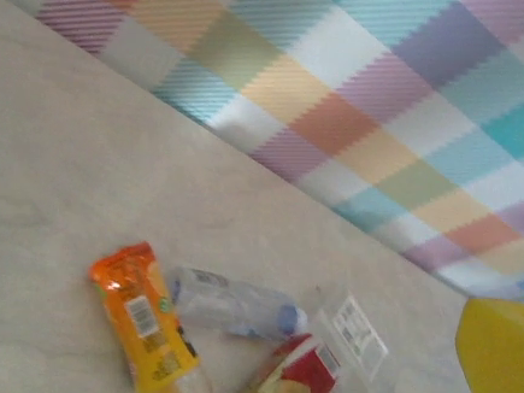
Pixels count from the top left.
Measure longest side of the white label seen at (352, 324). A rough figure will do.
3in
